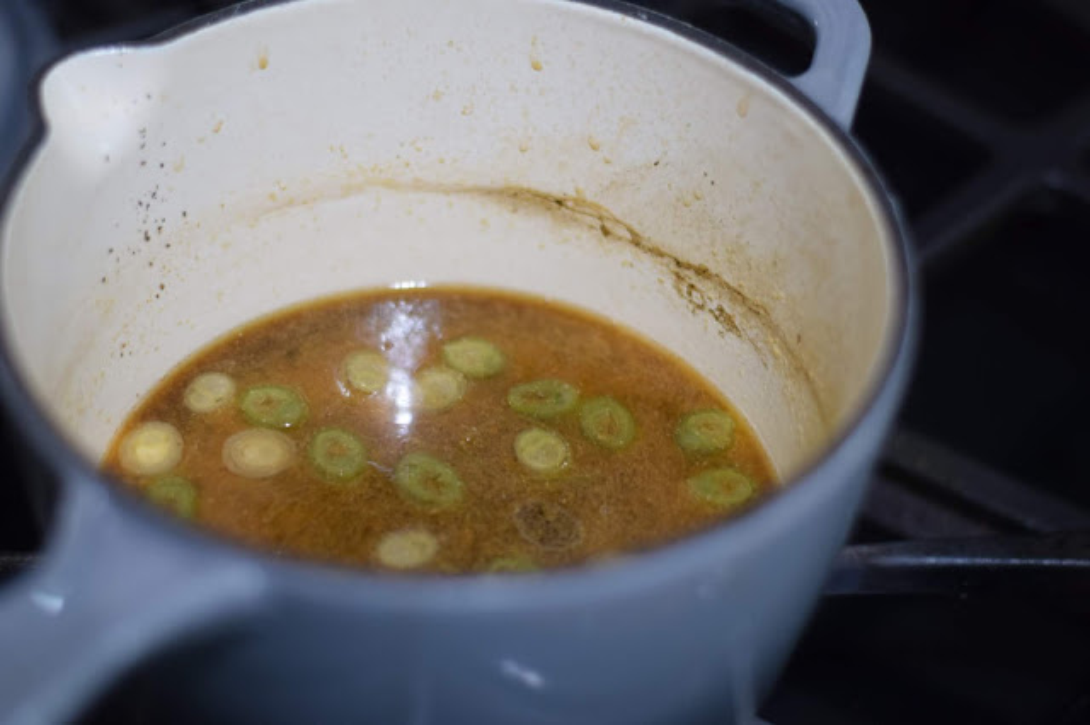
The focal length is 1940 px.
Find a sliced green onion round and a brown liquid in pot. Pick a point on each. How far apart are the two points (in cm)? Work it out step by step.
Sliced green onion round: at (428, 480), depth ≈ 42.4 cm
Brown liquid in pot: at (452, 438), depth ≈ 43.9 cm
Offset in the image plane ≈ 1.0 cm
Depth offset = 43.9 − 42.4 = 1.5 cm
Straight-line distance = √(offset in the image plane² + depth offset²) = √(1.0² + 1.5²) = 1.8 cm
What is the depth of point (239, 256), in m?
0.46
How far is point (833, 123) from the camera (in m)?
0.39
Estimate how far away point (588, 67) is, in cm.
43.7
